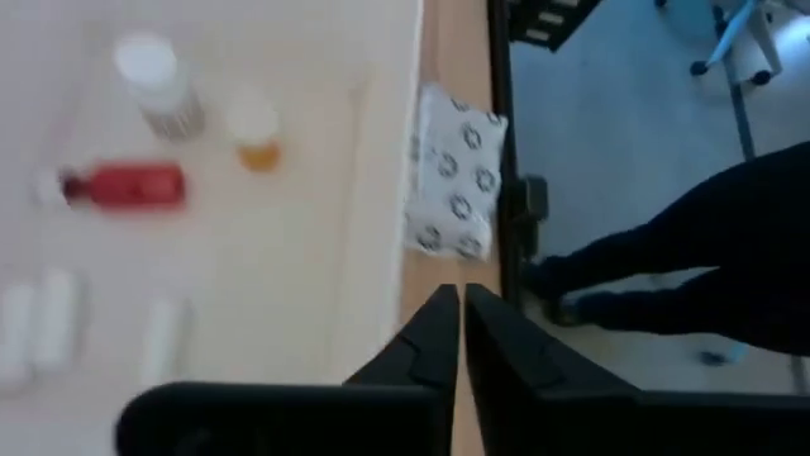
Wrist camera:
With the camera unmoved, the horizontal direction the round cap located at x=144, y=52 must move in to be centred is right.
To sit at the horizontal centre of the frame, the white bottle located at x=156, y=76 should move right.
